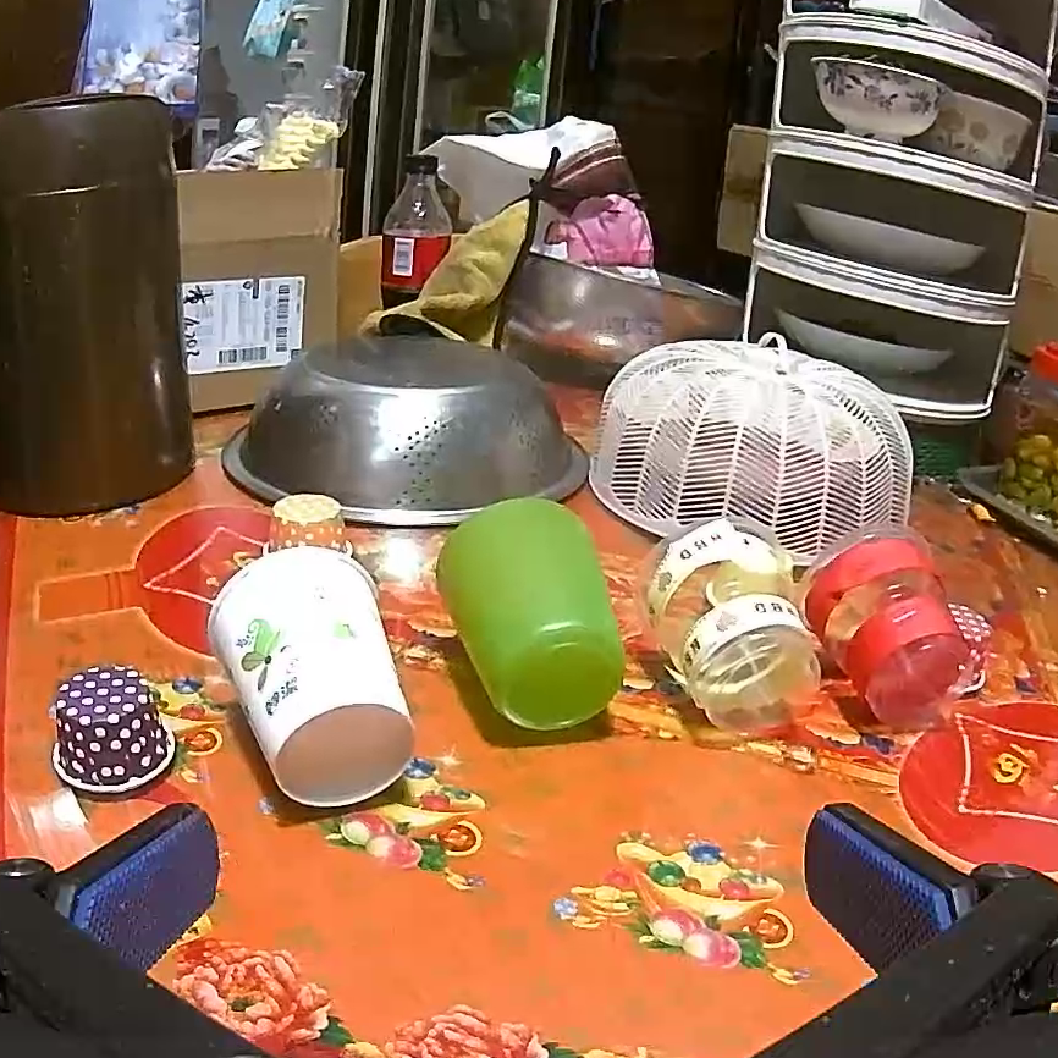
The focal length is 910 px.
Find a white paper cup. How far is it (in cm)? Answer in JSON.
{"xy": [309, 673], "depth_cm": 30.1}
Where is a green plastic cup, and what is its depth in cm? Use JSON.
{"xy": [529, 627], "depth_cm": 34.6}
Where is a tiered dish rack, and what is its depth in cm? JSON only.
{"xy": [914, 142], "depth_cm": 59.0}
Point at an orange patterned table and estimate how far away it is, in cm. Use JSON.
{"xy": [511, 863], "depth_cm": 31.0}
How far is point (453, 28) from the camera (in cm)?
108.1
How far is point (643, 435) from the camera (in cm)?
54.9
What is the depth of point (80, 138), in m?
0.435
